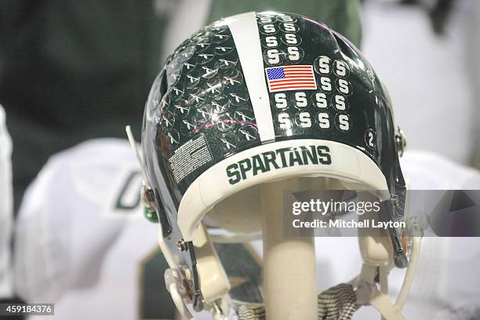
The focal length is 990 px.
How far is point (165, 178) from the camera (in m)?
0.983
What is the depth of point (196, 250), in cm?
99.7
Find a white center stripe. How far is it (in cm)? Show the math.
Location: (253, 70)
Endpoints: (241, 14), (269, 140)
Apparent span = √((269 - 241)² + (140 - 14)²) = 129 px
True span ≈ 12.5 cm
Depth = focal length · true span / apparent span = 990 · 12.5 / 129 = 95.9 cm
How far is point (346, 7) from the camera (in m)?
1.315
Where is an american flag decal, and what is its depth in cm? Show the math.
Location: (290, 78)
Endpoints: (267, 78), (314, 78)
Apparent span = 314 - 267 = 47 px
True span ≈ 4.6 cm
Depth = focal length · true span / apparent span = 990 · 4.6 / 47 = 96.9 cm
